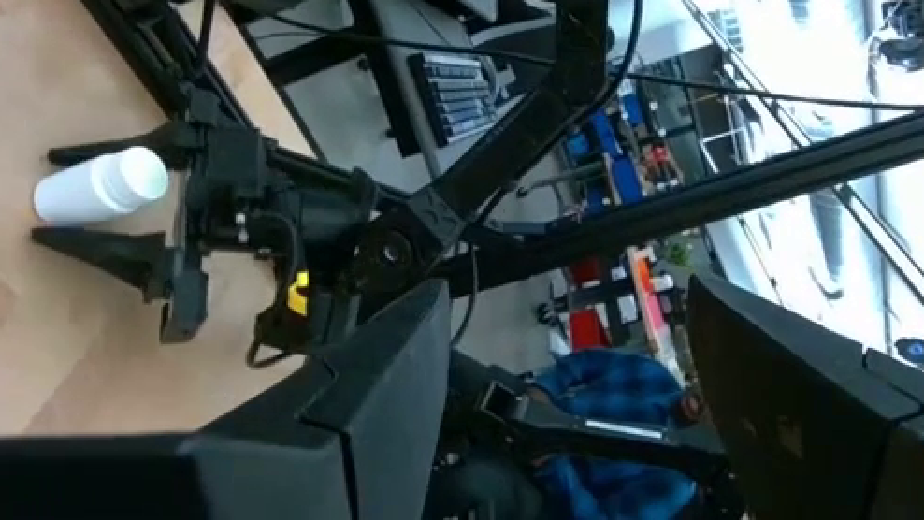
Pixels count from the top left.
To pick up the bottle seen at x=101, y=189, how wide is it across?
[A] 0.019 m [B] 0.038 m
[B] 0.038 m

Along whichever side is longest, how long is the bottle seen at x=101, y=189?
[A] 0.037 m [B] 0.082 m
[B] 0.082 m

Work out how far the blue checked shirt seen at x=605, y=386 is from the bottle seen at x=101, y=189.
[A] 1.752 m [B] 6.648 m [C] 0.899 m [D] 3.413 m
[A] 1.752 m

